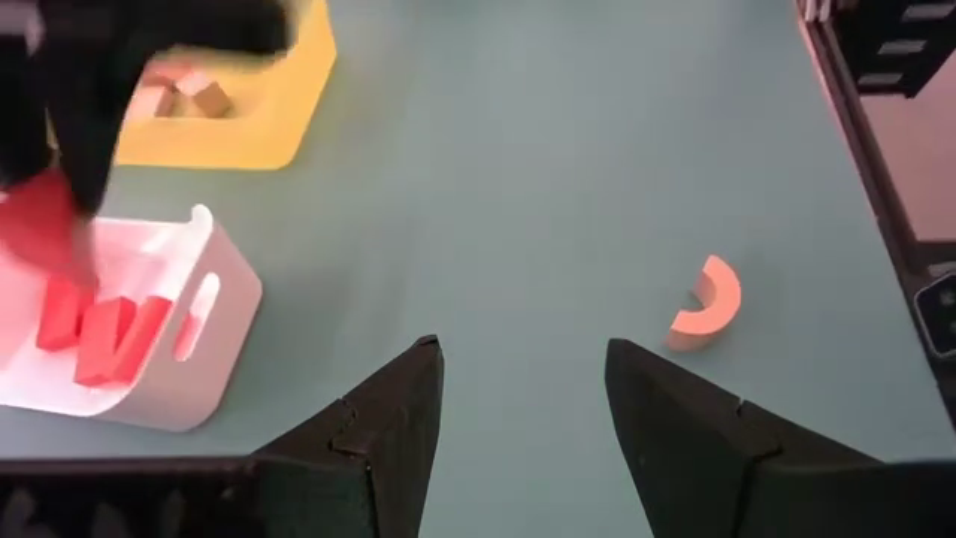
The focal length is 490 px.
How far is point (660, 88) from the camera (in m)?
0.431
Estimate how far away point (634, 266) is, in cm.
34.8
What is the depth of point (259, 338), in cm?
35.3
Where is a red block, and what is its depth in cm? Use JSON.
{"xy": [108, 320], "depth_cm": 35.4}
